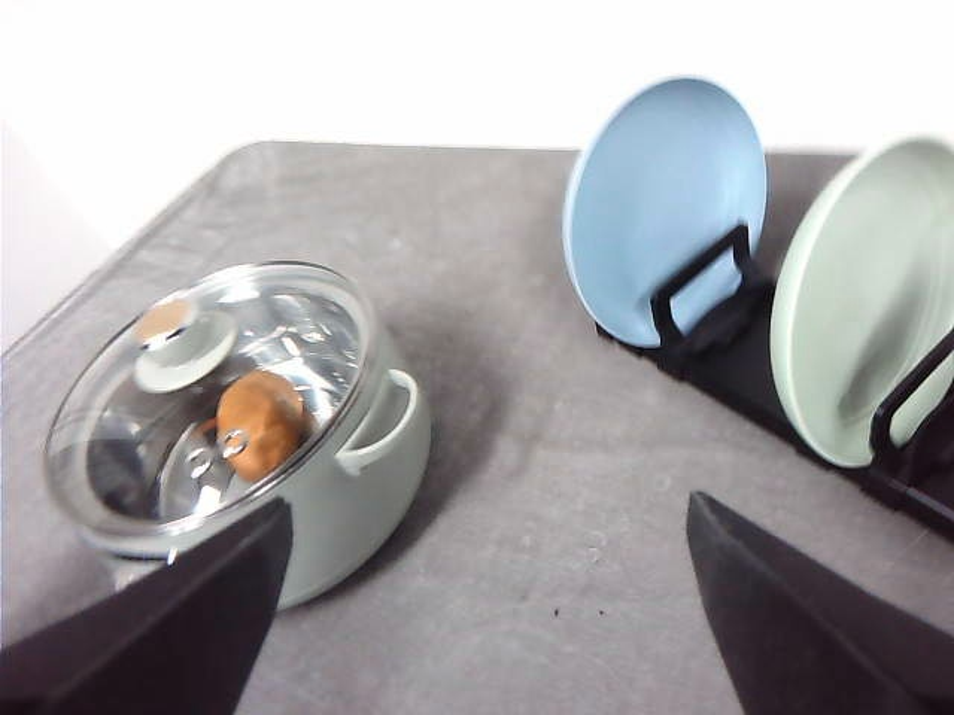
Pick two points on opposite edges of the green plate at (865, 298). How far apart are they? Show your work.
True size ≈ 18.9 cm
Edges: (861, 157), (861, 468)
Apparent size = 468 − 157 = 311 px
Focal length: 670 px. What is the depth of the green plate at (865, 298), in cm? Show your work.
Distance from the camera = focal length × true size ÷ apparent size = 670 × 18.9 ÷ 311 = 40.7 cm
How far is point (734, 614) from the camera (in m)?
0.11
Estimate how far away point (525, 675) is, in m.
0.41
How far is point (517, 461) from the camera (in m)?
0.53
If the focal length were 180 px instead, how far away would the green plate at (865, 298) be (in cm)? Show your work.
Distance from the camera = focal length × true size ÷ apparent size = 180 × 18.9 ÷ 311 = 10.9 cm
